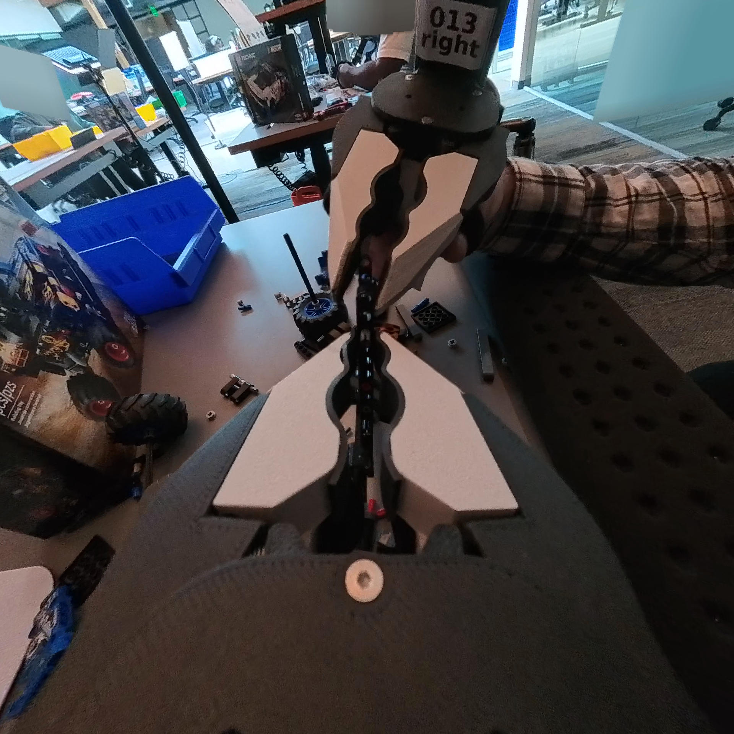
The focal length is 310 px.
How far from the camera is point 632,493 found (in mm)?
156

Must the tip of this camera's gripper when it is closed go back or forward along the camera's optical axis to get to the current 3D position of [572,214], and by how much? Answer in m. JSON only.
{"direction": "forward", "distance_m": 0.102}

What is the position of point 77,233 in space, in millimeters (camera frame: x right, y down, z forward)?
(-495, -228, 527)

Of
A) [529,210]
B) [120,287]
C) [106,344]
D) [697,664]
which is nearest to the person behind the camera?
[697,664]

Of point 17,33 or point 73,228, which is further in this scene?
point 17,33

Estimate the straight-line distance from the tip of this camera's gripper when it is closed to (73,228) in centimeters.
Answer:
65.4

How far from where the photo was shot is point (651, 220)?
252 millimetres

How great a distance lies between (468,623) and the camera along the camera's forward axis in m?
0.045

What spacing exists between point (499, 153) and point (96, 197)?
337.0 cm

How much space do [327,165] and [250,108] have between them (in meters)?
0.473

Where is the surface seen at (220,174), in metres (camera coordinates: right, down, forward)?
(-1.704, -2.238, 3.588)

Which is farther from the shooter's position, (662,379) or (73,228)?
(73,228)

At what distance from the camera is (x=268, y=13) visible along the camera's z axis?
1.801 m

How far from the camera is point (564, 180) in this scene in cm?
25.0

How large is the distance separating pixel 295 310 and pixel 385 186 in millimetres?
185

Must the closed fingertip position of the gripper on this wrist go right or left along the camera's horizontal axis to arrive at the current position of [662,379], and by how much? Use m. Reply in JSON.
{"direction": "right", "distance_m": 0.185}

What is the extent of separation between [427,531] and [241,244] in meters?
0.564

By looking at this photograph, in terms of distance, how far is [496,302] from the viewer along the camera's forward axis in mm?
270

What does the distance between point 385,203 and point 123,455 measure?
11.24 inches

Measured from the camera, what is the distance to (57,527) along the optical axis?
237mm

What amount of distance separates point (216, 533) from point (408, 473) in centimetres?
4.1

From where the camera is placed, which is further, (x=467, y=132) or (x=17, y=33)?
(x=17, y=33)

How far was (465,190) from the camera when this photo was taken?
0.497 ft

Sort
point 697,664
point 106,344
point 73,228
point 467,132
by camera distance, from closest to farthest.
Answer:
point 697,664 < point 467,132 < point 106,344 < point 73,228

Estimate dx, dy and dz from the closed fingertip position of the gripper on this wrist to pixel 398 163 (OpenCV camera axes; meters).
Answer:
(0.016, -0.090, 0.008)

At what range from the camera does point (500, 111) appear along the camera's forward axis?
0.571 ft

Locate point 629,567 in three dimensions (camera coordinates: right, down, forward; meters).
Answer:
(0.120, 0.092, 0.141)
